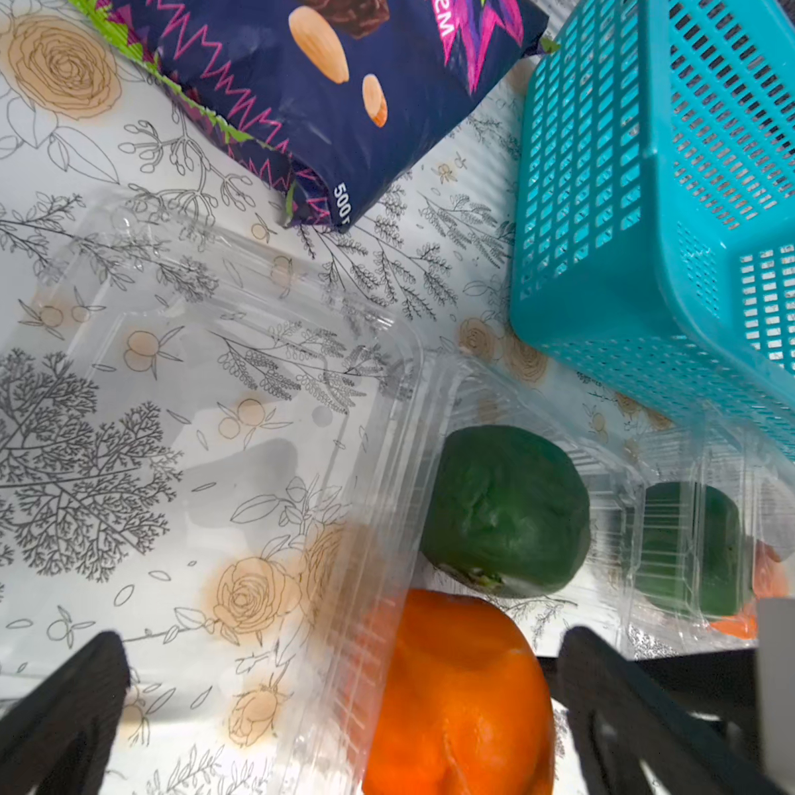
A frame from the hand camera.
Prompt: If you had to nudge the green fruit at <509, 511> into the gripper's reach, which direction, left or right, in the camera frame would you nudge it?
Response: left

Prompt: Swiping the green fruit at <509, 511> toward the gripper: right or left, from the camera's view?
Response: left

